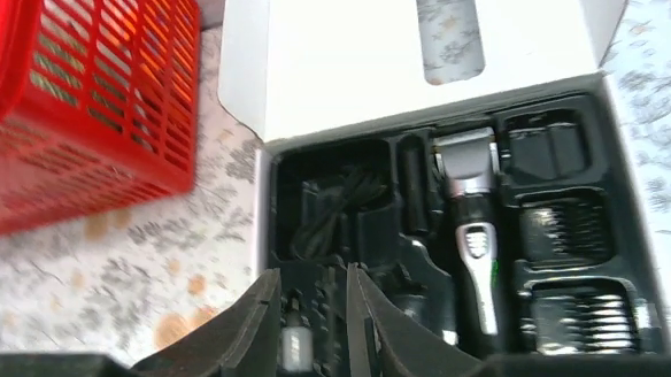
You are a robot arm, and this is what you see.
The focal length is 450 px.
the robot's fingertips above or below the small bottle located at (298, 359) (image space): above
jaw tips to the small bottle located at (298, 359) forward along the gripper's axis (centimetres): 5.6
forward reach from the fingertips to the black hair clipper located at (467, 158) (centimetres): 17.4
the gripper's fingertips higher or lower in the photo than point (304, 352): higher
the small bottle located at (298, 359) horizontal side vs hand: left
